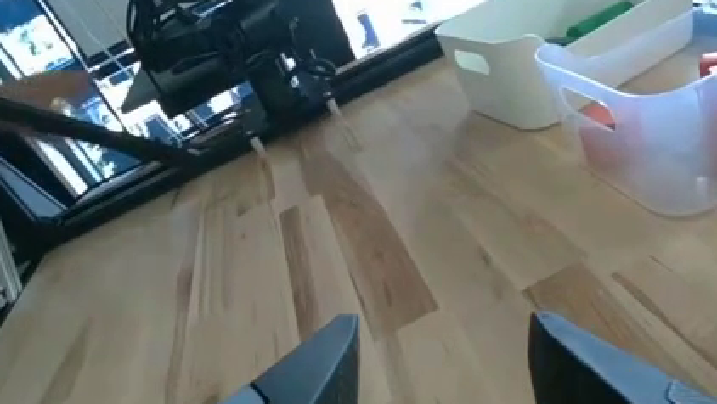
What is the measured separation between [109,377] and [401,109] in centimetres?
40.0

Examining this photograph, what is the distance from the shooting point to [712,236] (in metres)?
0.280

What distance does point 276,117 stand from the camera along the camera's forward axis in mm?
730

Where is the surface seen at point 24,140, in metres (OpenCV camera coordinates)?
(-0.429, -0.078, 0.744)

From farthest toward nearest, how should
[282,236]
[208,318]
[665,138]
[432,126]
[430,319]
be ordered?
[432,126] > [282,236] > [208,318] > [430,319] > [665,138]

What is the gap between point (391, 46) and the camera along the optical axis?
784 millimetres

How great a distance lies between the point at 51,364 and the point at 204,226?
18.7 cm

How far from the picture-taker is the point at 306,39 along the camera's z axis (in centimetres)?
74.3

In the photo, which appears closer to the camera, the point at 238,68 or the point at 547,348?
the point at 547,348

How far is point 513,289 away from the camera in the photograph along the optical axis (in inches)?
12.27

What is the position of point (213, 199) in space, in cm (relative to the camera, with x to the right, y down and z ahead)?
(-16.4, -0.2, 64.0)

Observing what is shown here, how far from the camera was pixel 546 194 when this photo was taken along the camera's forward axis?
376mm

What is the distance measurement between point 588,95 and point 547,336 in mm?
257

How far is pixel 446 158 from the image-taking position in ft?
1.593

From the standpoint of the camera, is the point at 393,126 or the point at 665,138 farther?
the point at 393,126

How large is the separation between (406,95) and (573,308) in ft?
1.406

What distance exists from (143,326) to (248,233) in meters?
0.124

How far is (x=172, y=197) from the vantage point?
70.7cm

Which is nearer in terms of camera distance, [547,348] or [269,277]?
[547,348]

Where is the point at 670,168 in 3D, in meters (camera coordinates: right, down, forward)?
(0.166, -0.018, 0.284)

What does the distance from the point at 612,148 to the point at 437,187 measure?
0.503ft

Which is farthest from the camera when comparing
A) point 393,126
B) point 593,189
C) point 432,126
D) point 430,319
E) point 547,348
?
point 393,126

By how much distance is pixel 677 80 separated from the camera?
433 millimetres
